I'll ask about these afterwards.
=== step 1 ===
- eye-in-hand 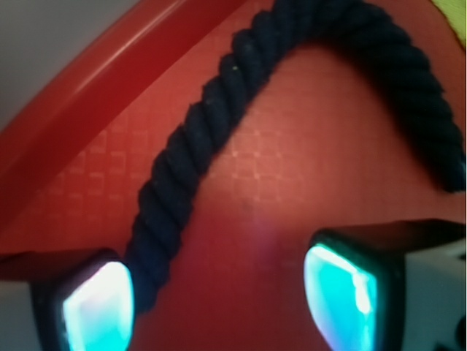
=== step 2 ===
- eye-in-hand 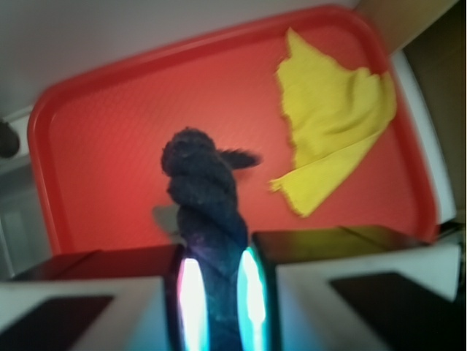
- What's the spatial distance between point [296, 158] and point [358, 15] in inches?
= 7
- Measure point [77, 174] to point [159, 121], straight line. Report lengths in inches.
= 4
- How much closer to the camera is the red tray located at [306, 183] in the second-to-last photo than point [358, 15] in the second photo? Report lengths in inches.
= 6
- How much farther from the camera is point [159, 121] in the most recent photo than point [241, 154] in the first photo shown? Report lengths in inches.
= 7
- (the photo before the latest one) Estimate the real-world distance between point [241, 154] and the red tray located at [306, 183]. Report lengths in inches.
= 1
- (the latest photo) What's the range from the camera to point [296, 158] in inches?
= 10
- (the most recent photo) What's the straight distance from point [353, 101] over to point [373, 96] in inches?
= 1
